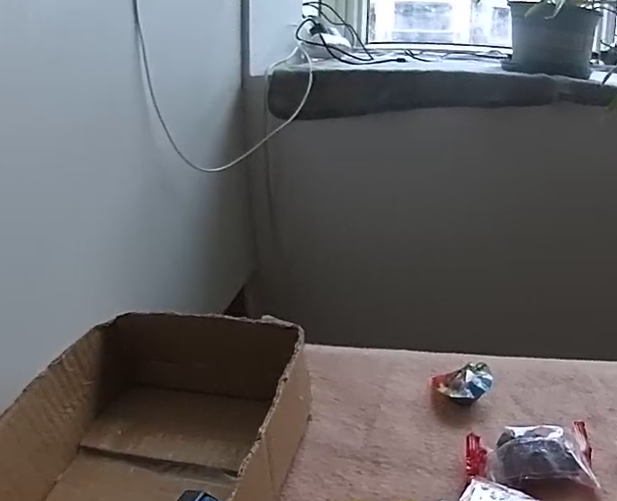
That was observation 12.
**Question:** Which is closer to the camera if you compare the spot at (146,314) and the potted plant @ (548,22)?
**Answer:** The spot at (146,314)

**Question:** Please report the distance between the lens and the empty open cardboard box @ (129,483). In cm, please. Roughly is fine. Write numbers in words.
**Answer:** Thirty-two centimetres

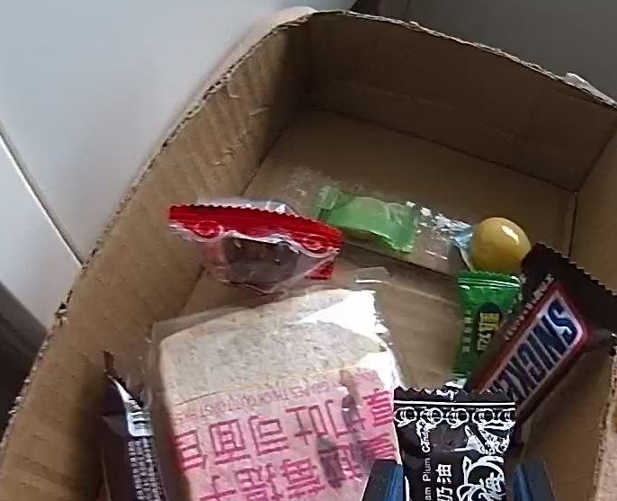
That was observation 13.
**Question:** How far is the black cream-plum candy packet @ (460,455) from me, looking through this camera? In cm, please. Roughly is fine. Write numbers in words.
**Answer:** Eleven centimetres

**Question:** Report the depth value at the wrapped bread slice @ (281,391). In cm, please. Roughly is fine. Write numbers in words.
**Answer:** Seventeen centimetres

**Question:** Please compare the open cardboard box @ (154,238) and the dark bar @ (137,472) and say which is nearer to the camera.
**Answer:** The dark bar

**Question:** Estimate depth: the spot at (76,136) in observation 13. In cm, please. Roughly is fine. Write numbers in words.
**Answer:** Twenty-three centimetres

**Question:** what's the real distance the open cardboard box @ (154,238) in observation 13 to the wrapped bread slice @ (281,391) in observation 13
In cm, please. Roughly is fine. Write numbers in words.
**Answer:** Eight centimetres

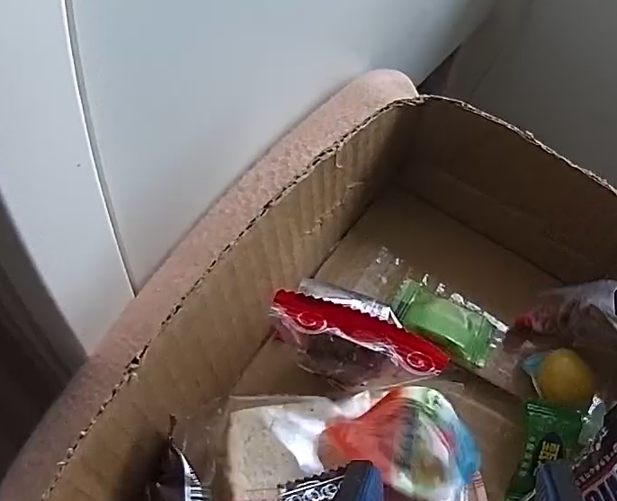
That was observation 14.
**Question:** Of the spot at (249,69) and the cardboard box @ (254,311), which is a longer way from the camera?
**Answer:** The spot at (249,69)

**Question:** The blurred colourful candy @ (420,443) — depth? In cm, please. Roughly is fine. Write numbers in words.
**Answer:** Sixteen centimetres

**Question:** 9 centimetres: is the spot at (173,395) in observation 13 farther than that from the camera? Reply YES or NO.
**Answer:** YES

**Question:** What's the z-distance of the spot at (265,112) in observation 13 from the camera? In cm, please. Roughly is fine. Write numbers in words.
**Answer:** Twenty-six centimetres

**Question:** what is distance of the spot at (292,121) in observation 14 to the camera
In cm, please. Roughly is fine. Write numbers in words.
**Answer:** Thirty-two centimetres

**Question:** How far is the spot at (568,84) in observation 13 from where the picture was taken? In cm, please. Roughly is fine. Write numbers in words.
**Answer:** Twenty-two centimetres

